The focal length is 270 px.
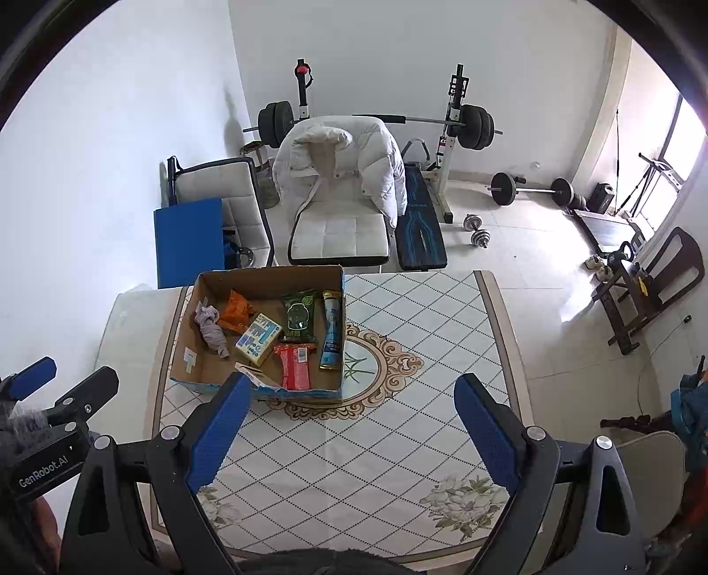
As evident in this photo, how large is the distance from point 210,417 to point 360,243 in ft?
3.65

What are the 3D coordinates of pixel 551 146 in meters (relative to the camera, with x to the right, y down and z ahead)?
(1.847, -1.432, 1.723)

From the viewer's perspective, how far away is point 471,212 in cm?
192.2

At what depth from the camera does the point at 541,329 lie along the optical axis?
4.441 ft

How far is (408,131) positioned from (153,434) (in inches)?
89.78

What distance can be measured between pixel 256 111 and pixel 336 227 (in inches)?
54.17

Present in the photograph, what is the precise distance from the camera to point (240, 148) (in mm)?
1626

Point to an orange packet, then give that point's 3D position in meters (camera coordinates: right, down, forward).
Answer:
(236, 310), at (-0.257, 0.024, 0.559)

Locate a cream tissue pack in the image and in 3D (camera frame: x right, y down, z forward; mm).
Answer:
(259, 339), at (-193, 82, 533)

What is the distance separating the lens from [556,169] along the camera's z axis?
1.93 metres

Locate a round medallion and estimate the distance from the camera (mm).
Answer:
[376,376], 539 mm

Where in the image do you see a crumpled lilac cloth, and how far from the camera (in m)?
(211, 330), 0.532 m

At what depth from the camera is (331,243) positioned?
1.16m

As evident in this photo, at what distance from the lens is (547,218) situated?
6.329 ft

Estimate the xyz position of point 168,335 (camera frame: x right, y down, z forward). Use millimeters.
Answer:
(-488, 95, 595)

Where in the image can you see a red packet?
(294,366)

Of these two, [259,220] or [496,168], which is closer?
[259,220]

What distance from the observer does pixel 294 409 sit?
19.83 inches

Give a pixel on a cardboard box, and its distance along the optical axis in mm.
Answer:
(270, 276), 567 mm

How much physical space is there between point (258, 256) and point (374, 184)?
0.61 metres

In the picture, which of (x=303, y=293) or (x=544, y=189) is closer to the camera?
(x=303, y=293)

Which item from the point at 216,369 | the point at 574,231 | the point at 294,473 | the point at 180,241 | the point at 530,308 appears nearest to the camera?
the point at 294,473

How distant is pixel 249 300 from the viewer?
637mm
